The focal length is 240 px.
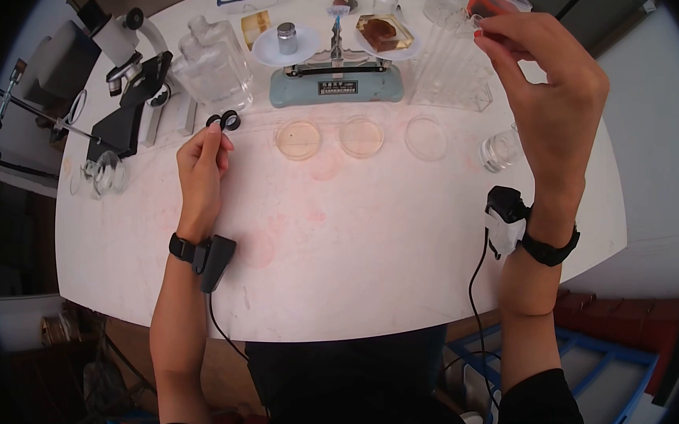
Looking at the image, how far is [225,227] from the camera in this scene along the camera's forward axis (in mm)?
302

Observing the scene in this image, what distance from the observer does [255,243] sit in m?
0.301

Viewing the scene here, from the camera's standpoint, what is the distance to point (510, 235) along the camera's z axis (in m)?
0.176

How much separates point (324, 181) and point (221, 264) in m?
0.165

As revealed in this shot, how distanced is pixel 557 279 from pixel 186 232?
431mm

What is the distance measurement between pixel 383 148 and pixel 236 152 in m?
0.204

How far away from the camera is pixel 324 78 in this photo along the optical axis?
0.966 feet

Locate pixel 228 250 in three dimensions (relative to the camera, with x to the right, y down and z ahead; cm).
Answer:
(-12.8, 4.5, 26.0)

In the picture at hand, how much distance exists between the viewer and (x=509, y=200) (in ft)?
0.591

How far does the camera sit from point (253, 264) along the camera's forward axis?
298mm

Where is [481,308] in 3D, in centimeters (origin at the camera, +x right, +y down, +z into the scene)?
(21.5, 15.0, 30.6)

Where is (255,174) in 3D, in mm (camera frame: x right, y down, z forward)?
(-113, -49, 310)

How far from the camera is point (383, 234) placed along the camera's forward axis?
0.309 meters

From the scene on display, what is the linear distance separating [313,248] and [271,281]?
0.070 m

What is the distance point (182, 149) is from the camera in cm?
23.8

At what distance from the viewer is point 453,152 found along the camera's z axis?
32.3cm

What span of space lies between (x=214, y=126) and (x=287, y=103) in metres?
0.114

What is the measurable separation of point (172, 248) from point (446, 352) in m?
1.209
